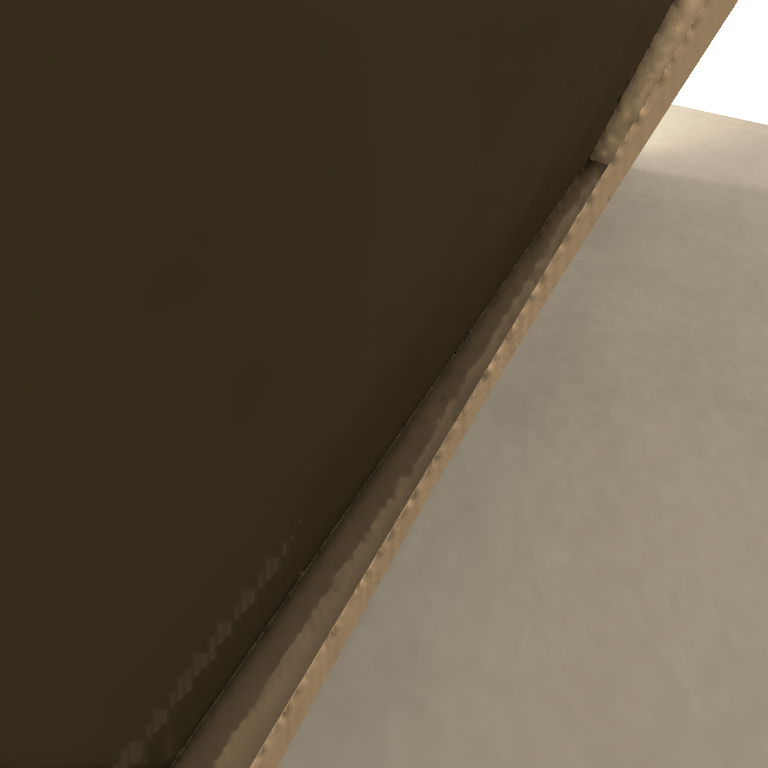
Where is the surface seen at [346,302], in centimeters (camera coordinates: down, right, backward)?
(-5.4, -2.5, -19.4)

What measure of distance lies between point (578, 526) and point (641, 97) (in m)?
1.81

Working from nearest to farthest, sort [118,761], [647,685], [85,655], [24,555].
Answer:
[24,555]
[85,655]
[118,761]
[647,685]

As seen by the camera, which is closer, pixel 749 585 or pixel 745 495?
pixel 749 585

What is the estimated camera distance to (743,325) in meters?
0.92

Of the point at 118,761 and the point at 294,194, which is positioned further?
the point at 118,761

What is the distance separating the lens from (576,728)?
462 millimetres

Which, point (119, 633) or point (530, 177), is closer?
point (119, 633)

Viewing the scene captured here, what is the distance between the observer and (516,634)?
51.9cm

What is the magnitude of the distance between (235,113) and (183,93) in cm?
1.5

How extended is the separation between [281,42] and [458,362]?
30.37 inches

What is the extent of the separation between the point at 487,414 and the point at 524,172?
49.8 centimetres

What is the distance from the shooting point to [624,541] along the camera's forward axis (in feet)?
1.97

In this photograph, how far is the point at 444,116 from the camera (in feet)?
0.59

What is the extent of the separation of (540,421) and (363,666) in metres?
0.62

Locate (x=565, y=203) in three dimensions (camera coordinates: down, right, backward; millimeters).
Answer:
(-784, 788, -1270)

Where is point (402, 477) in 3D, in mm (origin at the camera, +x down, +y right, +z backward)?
(209, 41, -653)

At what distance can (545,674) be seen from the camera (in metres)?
0.49

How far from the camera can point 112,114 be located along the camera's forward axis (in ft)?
0.22

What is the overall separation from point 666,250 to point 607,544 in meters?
1.16

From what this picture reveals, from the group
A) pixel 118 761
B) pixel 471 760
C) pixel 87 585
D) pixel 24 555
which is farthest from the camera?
pixel 471 760

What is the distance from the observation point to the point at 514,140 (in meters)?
0.32

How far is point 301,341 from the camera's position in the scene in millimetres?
173
